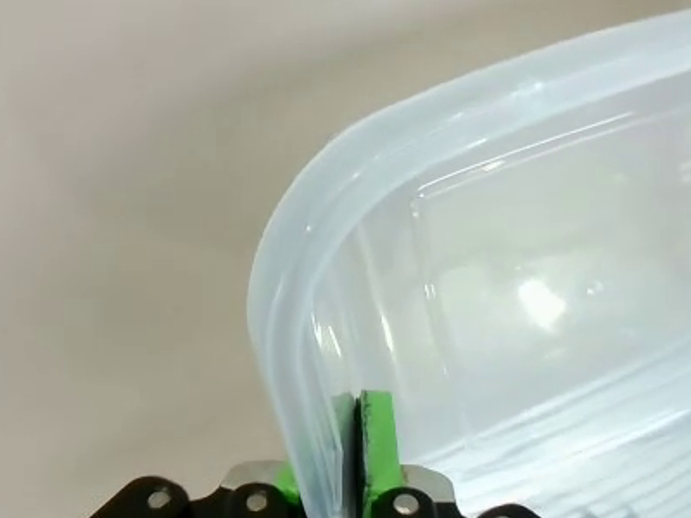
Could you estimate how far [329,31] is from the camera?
11.97 inches

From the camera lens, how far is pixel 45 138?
0.971ft

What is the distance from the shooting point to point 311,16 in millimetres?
300

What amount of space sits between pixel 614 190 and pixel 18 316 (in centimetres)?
34.3

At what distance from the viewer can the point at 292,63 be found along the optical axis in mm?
306

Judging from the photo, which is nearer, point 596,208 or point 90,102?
point 90,102

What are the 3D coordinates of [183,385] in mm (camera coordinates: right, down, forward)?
(-93, 74, 350)

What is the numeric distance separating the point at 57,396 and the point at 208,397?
0.092m

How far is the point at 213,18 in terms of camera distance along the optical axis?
293 mm

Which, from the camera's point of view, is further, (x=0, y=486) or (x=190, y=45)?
(x=0, y=486)

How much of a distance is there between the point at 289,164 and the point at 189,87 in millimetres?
66

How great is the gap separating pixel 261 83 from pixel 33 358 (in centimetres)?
20.3

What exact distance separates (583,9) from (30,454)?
0.429 metres

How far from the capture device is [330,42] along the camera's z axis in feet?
1.004

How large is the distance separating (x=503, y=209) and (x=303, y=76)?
0.124 meters

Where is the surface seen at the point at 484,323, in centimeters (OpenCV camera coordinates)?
(7.5, 3.5, 33.1)

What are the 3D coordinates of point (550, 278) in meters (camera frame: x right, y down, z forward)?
(0.113, 0.010, 0.332)

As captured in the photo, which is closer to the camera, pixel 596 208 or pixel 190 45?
pixel 190 45

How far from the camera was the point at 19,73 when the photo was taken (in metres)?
0.283

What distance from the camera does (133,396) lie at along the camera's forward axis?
347mm

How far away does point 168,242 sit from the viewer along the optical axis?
0.323 metres
